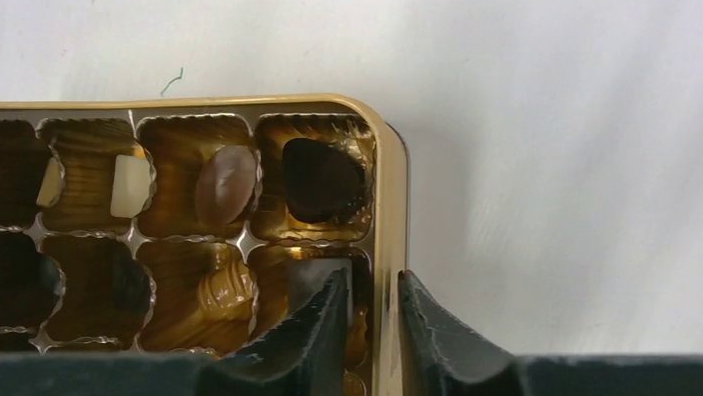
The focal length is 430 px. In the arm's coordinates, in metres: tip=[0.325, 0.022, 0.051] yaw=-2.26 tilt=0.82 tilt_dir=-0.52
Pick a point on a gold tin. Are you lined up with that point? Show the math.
Gold tin: at (27, 243)
Where the gripper would land, going straight down: (371, 278)
Gap right in the picture ≈ -0.142 m
Gap up in the picture ≈ 0.010 m
Picture right, in the arm's axes = (cos(yaw), sin(yaw)) = (cos(-2.26), sin(-2.26)) = (-0.636, -0.772)
Picture up, in the arm's axes = (-sin(yaw), cos(yaw)) = (0.772, -0.636)
Move = gap right × picture right + gap up × picture up = -0.142 × (-0.636, -0.772) + 0.010 × (0.772, -0.636) = (0.098, 0.103) m
Target = tip + move = (0.325, 0.022) + (0.098, 0.103) = (0.423, 0.125) m
Length of the move = √(0.098² + 0.103²) = 0.142 m
Lined up (within 0.02 m)? 0.142 ≥ 0.02, so no
